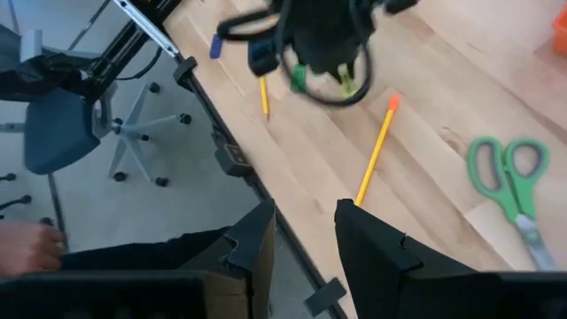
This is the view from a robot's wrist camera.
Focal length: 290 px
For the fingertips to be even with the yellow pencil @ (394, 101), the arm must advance 30.8cm.
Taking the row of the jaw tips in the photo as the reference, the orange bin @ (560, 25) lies above it.
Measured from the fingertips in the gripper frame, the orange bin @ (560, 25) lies 27.1cm to the right, 8.3cm up and 22.5cm forward.
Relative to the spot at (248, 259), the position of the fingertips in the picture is higher.
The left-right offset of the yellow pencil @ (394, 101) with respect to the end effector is 14.7cm to the right.
